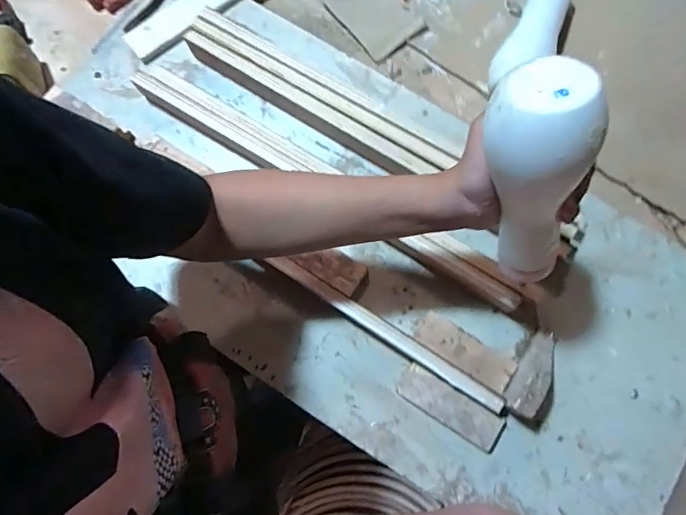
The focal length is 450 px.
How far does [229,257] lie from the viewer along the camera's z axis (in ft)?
1.172

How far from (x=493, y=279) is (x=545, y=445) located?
0.168m

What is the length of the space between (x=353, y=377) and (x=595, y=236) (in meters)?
0.295

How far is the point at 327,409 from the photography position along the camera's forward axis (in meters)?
0.441

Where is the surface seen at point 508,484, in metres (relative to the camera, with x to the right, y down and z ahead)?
(0.156, 0.215, 0.417)

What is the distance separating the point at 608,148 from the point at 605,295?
16.6cm

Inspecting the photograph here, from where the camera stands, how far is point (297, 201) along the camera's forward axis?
0.337m

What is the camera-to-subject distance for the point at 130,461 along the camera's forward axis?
24.8 centimetres

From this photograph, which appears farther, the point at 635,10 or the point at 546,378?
the point at 635,10

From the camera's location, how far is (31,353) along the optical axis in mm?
207

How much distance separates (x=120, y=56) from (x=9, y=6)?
0.539ft

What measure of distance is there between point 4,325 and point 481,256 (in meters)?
0.358

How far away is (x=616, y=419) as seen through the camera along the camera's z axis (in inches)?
16.68

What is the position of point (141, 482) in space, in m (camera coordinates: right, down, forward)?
(-0.108, 0.121, 0.253)

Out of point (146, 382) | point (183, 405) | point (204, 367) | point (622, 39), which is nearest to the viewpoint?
point (146, 382)

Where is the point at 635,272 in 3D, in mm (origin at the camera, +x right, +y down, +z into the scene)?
(307, 16, 453)

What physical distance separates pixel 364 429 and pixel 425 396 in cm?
6.7

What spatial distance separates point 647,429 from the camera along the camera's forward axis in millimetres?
421

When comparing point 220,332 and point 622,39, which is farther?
point 622,39

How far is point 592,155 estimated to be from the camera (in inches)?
9.36

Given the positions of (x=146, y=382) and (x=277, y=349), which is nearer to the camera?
(x=146, y=382)

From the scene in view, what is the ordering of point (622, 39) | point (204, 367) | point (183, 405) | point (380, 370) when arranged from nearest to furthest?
point (183, 405) < point (204, 367) < point (380, 370) < point (622, 39)

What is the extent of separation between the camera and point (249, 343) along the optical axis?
0.460 metres
